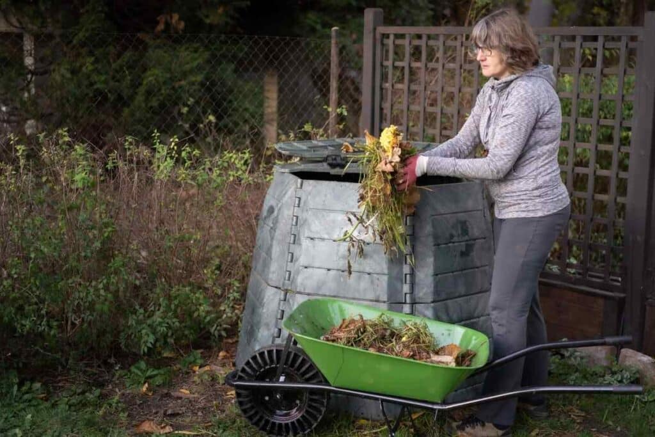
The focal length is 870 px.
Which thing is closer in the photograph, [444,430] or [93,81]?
[444,430]

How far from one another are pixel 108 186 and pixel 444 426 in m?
2.52

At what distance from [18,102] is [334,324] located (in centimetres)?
477

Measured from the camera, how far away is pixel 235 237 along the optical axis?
5.73m

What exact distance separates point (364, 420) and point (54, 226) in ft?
6.79

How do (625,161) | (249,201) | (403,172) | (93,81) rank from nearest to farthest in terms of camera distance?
(403,172), (249,201), (625,161), (93,81)

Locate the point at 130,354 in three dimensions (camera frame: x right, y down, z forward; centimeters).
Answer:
(-117, 80, 518)

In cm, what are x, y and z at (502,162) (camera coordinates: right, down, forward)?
(73, -23, 366)

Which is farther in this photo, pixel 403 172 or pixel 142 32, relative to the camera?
pixel 142 32

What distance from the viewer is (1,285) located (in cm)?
469

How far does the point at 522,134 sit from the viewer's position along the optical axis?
3.64m

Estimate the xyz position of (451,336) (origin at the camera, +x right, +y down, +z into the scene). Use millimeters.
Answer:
(534, 506, 3752)

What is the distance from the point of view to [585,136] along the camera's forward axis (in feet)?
23.1

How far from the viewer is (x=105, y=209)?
16.8 feet

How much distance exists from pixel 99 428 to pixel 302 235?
137cm

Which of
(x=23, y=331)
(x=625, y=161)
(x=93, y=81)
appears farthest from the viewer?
(x=93, y=81)

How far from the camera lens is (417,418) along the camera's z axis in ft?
14.0

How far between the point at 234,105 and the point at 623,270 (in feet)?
17.6

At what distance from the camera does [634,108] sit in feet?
16.4

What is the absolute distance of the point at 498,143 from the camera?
3672 mm

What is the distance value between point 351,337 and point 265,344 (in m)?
0.78

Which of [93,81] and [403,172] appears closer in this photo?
[403,172]

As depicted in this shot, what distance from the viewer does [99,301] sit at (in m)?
4.86
